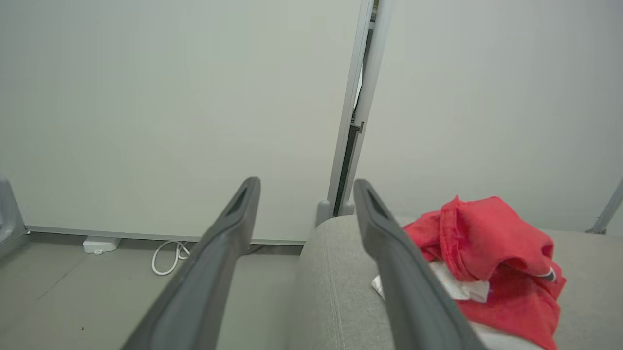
Operator: Which has the lower depth value, the seat located at (331, 292) or point (543, 129)?
Options: point (543, 129) | the seat located at (331, 292)
Robot: the seat located at (331, 292)
Operator: From where this photo was taken, how far away is point (203, 150)?
Options: 108 cm | 66 cm
Robot: 66 cm
Operator: Give an estimate of the distance between point (203, 150) and the seat located at (331, 292).
Options: 107 cm | 52 cm
Robot: 52 cm
Operator: Pick the nearer of point (540, 141) and point (484, 256).
Options: point (540, 141) | point (484, 256)
Robot: point (484, 256)
Operator: Could you check which is nearer to the camera, point (198, 192) or point (531, 269)?
Options: point (198, 192) | point (531, 269)
Robot: point (531, 269)
